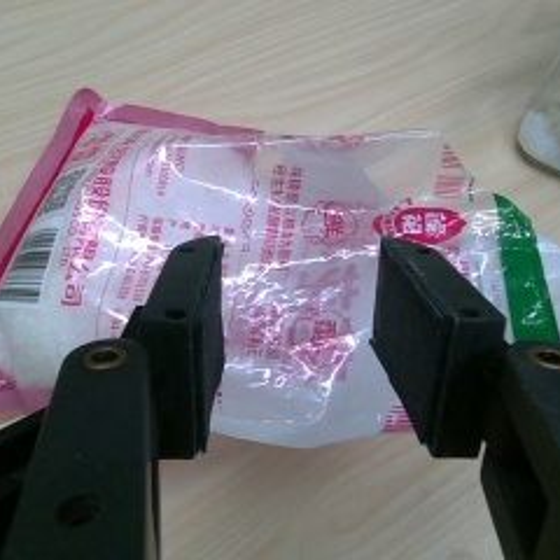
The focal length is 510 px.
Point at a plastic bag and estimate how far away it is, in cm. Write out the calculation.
Position in the image: (150, 180)
Edges: (252, 439), (280, 137)
Size in the image = √((280 − 252)² + (439 − 137)²) = 303 px
Physical size ≈ 10.2 cm
Distance = focal length × physical size / size in the image = 510 × 10.2 / 303 = 17.2 cm
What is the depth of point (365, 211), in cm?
17.8
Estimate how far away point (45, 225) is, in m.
0.186
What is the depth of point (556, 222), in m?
0.261
